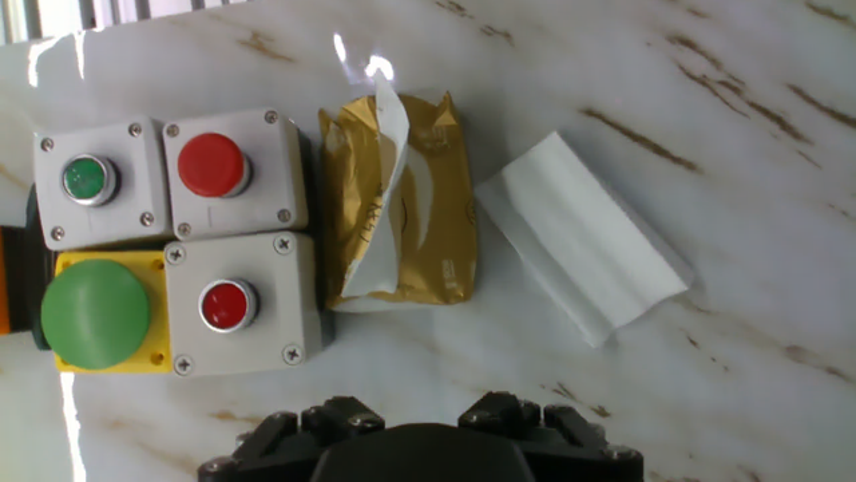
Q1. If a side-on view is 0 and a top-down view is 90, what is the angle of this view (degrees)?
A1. 86

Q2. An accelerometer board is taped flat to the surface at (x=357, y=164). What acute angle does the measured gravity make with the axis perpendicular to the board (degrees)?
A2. 30

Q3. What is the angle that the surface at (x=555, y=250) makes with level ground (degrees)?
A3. 2

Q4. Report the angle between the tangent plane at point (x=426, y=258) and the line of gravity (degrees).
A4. 63

